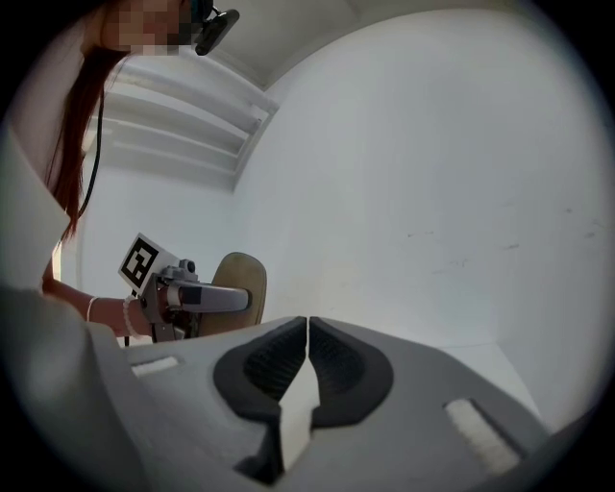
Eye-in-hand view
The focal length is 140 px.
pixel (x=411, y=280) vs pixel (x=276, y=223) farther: pixel (x=276, y=223)
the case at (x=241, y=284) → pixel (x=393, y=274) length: 14.5 in
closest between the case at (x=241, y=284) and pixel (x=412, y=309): the case at (x=241, y=284)
